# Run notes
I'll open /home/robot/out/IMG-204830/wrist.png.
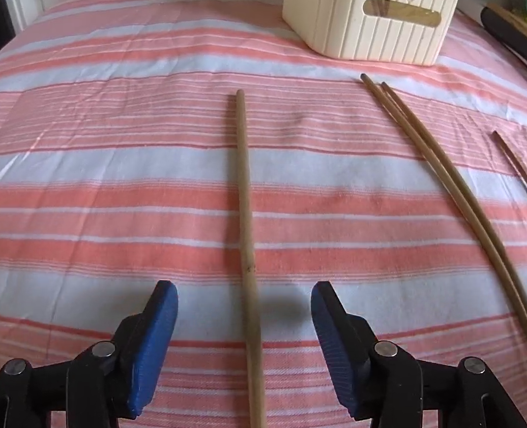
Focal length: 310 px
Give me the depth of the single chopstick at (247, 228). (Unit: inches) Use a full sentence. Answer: The single chopstick at (247, 228) sits 5.8 inches from the camera.
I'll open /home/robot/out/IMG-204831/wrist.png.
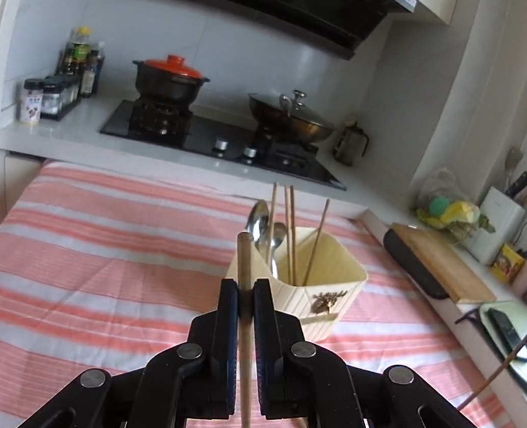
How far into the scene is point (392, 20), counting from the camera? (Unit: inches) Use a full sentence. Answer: The distance between the camera and point (392, 20) comes out to 46.5 inches.
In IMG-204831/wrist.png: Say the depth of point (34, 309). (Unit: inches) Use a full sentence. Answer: From where the picture was taken, point (34, 309) is about 11.7 inches away.
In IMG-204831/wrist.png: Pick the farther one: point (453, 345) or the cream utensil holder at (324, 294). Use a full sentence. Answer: When point (453, 345) and the cream utensil holder at (324, 294) are compared by camera distance, the farther is point (453, 345).
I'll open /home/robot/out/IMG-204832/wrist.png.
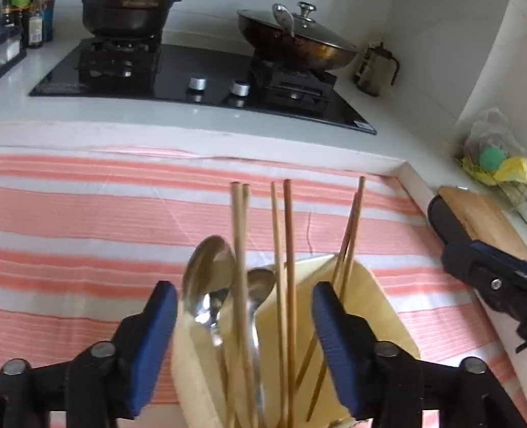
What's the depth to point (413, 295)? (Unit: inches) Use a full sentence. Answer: The distance from the camera to point (413, 295) is 16.6 inches.
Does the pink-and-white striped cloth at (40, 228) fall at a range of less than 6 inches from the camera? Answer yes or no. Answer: No.
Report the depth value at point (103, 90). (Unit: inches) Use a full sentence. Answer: The z-distance from the camera to point (103, 90) is 19.8 inches.
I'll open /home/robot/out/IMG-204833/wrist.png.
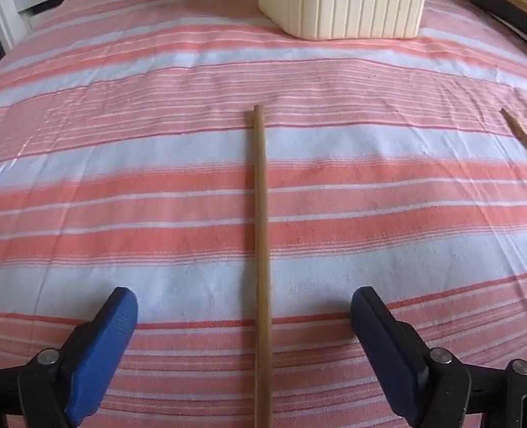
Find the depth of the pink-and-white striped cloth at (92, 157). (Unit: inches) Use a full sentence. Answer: The distance from the camera to the pink-and-white striped cloth at (92, 157) is 6.4 inches.
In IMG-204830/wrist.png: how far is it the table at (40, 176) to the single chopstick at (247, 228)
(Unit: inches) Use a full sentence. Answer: The straight-line distance between the table at (40, 176) and the single chopstick at (247, 228) is 5.0 inches.
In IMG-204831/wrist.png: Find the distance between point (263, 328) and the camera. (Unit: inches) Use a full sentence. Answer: Along the camera's viewing axis, point (263, 328) is 3.6 inches out.
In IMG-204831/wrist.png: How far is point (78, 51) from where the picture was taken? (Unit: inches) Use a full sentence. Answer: From the lens, point (78, 51) is about 32.2 inches away.
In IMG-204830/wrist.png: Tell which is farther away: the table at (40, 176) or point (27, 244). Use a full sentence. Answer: Depth comparison of the table at (40, 176) and point (27, 244): the farther is the table at (40, 176).
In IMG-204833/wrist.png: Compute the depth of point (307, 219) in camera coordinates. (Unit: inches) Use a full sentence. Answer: Point (307, 219) appears at a camera distance of 5.6 inches.
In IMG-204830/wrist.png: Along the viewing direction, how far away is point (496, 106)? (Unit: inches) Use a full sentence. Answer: The distance between the lens and point (496, 106) is 10.4 inches.
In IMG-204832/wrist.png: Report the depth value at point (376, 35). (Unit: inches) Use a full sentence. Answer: Point (376, 35) lies at roughly 38.9 inches from the camera.
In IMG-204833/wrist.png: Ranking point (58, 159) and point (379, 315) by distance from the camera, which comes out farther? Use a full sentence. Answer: As for point (58, 159) and point (379, 315), the farther away is point (58, 159).
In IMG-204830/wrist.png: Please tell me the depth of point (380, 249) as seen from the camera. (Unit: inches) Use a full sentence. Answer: Point (380, 249) appears at a camera distance of 5.9 inches.
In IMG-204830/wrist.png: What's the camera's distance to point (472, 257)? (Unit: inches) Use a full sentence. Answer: Relative to the camera, point (472, 257) sits at a depth of 5.9 inches.
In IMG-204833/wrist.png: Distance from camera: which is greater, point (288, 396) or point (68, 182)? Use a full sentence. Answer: Of point (288, 396) and point (68, 182), the one farther from the camera is point (68, 182).
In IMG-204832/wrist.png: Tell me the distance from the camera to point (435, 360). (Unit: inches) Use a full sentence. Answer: The camera is separated from point (435, 360) by 13.5 inches.
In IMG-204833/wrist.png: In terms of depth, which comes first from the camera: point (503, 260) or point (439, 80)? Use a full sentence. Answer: Between point (503, 260) and point (439, 80), the one closer to the camera is point (503, 260).
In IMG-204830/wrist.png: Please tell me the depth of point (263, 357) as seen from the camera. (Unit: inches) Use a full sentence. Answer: Point (263, 357) has a depth from the camera of 4.5 inches.
